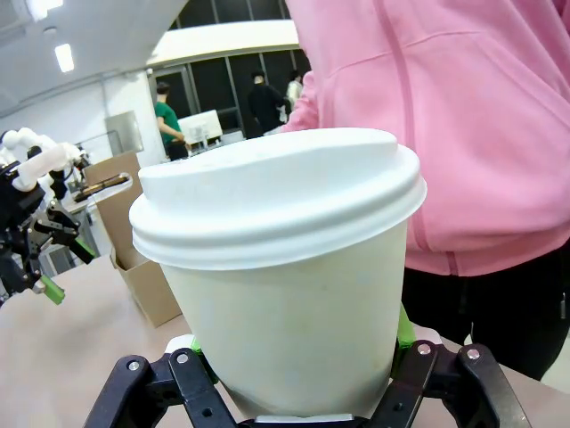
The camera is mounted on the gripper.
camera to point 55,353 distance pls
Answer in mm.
approx. 362 mm
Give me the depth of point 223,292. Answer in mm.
approx. 74 mm
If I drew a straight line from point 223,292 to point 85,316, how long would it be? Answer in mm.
approx. 516 mm
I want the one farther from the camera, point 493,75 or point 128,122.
point 128,122
